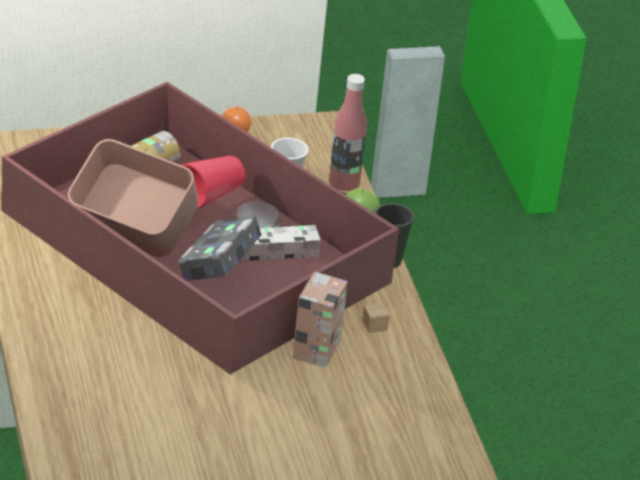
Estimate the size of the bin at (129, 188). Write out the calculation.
Physical size ≈ 21.1 cm
Opposite edges: (85, 162), (187, 223)
Size in pixels = sqrt((187 - 85)^2 + (223 - 162)^2) = 119 px
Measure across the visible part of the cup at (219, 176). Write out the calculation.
Physical size ≈ 9.4 cm
Opposite edges: (195, 185), (243, 168)
Size in pixels = sqrt((243 - 195)^2 + (185 - 168)^2) = 51 px
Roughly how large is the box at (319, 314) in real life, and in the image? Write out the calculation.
Physical size ≈ 15.2 cm
Opposite edges: (314, 364), (324, 275)
Size in pixels = sqrt((324 - 314)^2 + (364 - 275)^2) = 90 px
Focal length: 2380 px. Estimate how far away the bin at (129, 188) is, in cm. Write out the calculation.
Depth = focal length * physical size / size in pixels = 2380 * 21.1 / 119 = 422.0 cm
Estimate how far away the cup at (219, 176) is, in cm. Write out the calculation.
Depth = focal length * physical size / size in pixels = 2380 * 9.4 / 51 = 438.7 cm
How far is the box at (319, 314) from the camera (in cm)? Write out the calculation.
Depth = focal length * physical size / size in pixels = 2380 * 15.2 / 90 = 402.0 cm
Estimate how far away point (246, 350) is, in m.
4.000
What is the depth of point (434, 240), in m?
5.929
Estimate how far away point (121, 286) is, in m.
4.130
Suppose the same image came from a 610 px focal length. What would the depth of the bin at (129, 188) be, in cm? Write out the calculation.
Depth = focal length * physical size / size in pixels = 610 * 21.1 / 119 = 108.2 cm
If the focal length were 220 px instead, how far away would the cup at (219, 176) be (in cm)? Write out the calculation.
Depth = focal length * physical size / size in pixels = 220 * 9.4 / 51 = 40.5 cm
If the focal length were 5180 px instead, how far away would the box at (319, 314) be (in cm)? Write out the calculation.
Depth = focal length * physical size / size in pixels = 5180 * 15.2 / 90 = 874.8 cm
